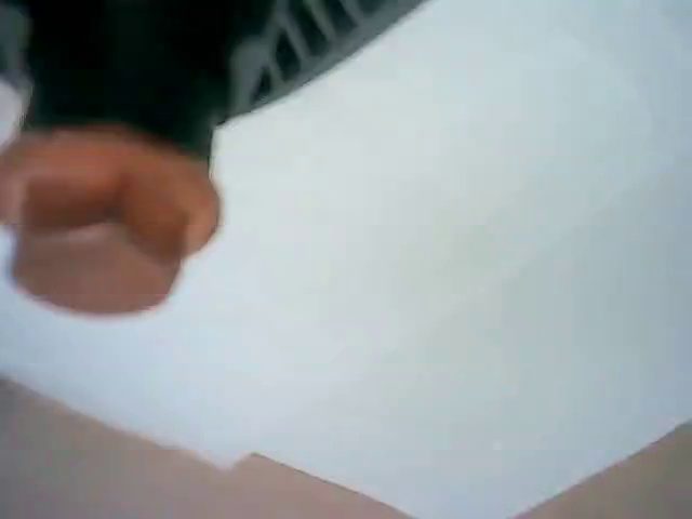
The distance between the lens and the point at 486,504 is 8.0 inches.
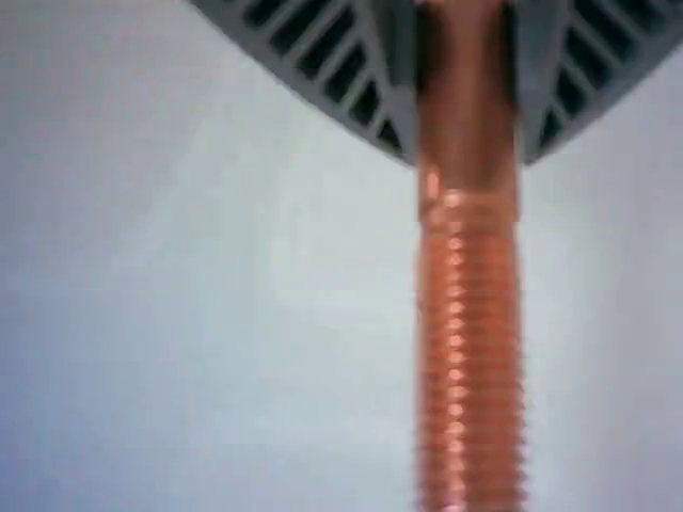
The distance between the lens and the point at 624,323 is 7.7 inches.
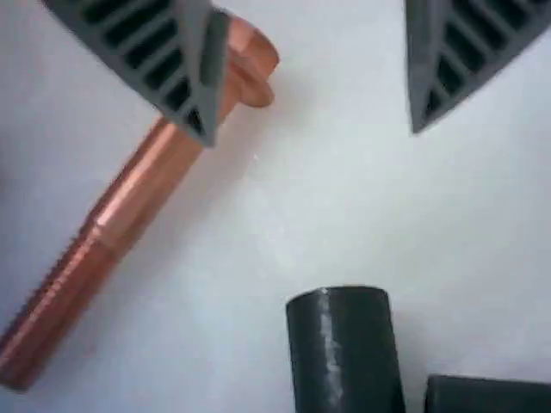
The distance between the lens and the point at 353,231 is 6.6 inches.
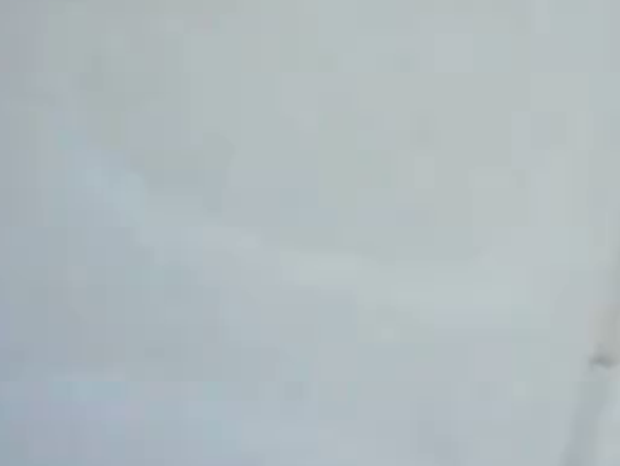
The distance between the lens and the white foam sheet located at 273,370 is 8.8 inches.
